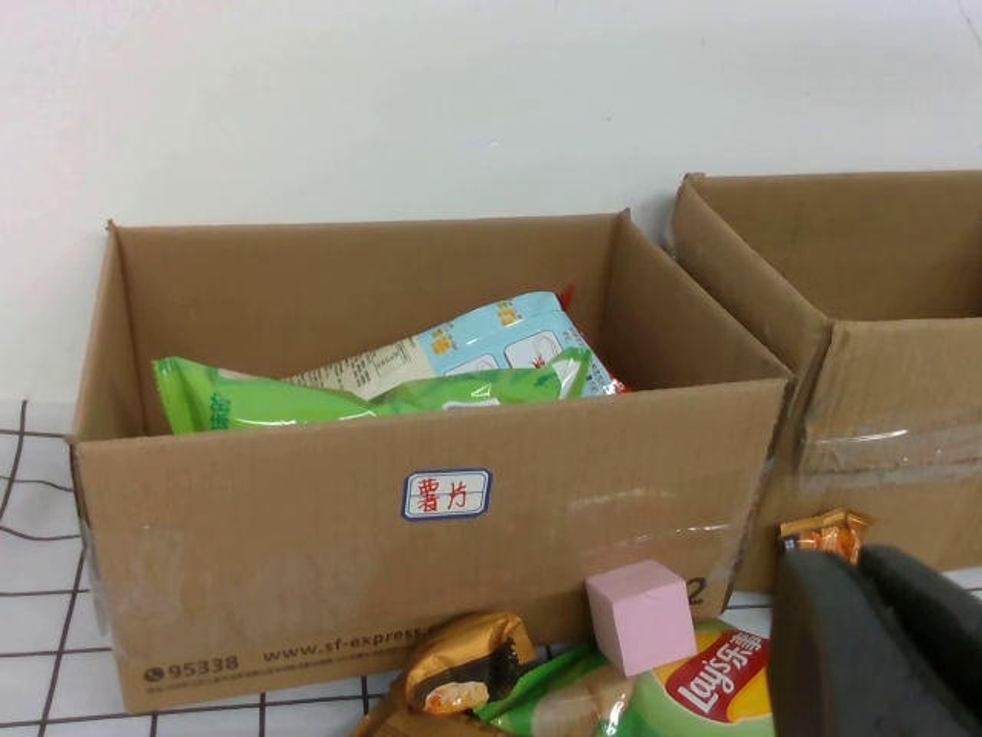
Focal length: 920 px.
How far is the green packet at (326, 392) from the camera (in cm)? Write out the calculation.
Physical span ≈ 20.0 cm
Opposite edges: (160, 396), (584, 386)
Span in the image = √((584 − 160)² + (396 − 386)²) = 424 px
Distance = focal length × physical span ÷ span in the image = 920 × 20.0 ÷ 424 = 43.4 cm
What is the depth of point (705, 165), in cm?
59.6
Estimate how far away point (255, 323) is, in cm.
56.2
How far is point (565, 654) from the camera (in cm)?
46.2
